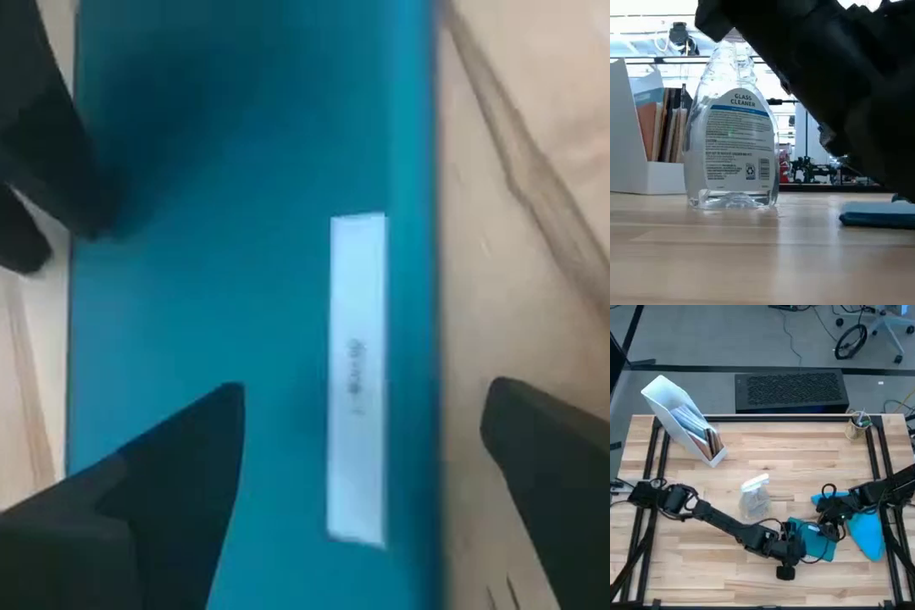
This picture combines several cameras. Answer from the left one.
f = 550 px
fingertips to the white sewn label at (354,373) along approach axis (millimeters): 8
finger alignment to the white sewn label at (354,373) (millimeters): 3 to the left / 2 up
